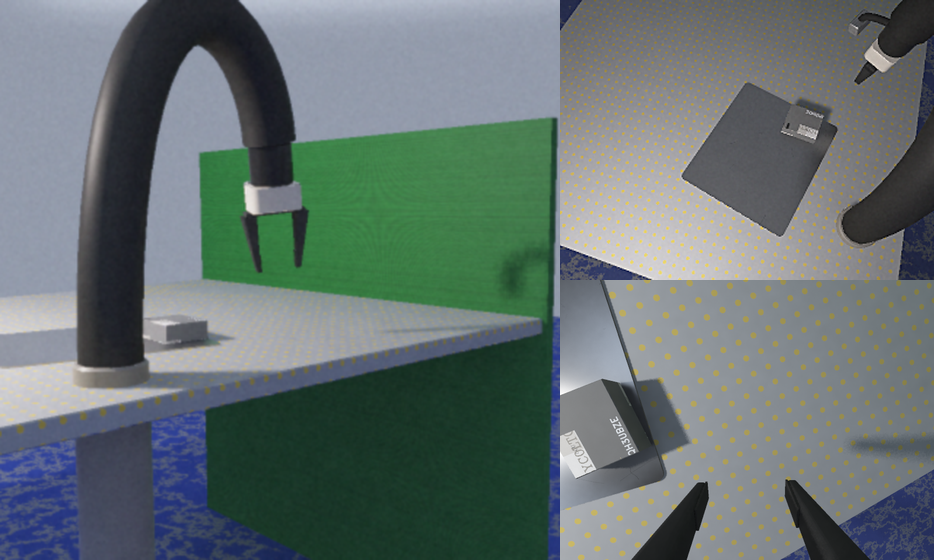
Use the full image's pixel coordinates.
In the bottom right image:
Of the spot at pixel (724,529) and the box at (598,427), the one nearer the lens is the box at (598,427).
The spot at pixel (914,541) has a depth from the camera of 41.5 inches.
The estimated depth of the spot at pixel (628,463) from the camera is 8.0 inches.
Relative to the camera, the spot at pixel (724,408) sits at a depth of 8.4 inches.
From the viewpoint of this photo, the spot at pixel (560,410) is 6.5 inches away.
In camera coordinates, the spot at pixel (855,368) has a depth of 9.0 inches.
